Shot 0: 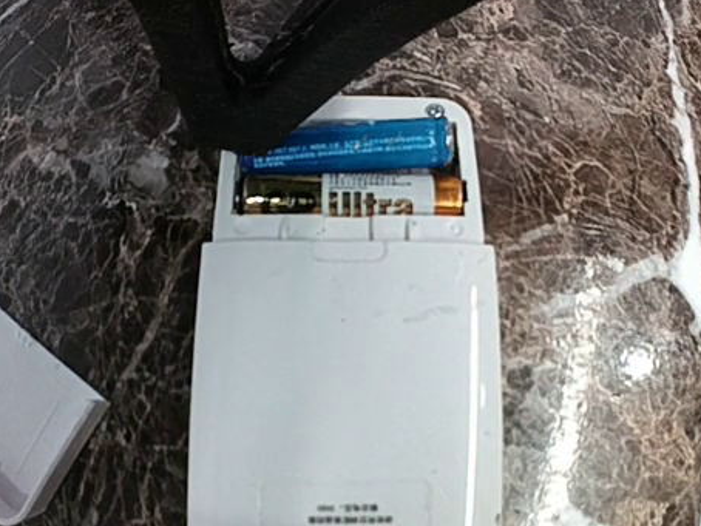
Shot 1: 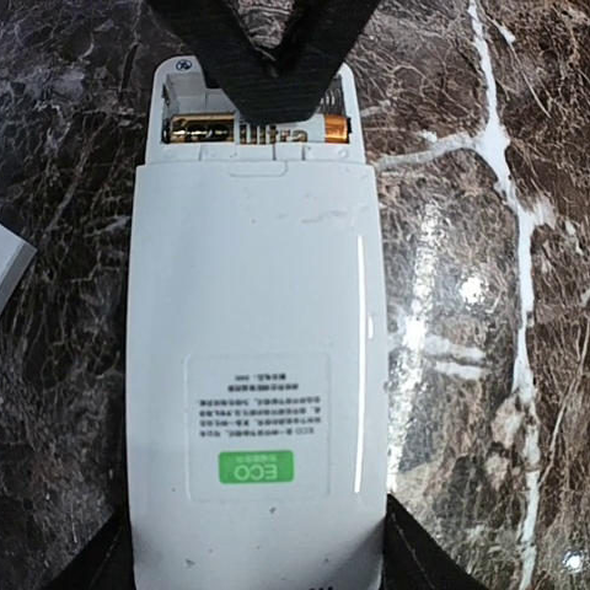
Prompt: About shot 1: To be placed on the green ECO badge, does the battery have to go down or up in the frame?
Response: Down

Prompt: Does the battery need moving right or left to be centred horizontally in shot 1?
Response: Right

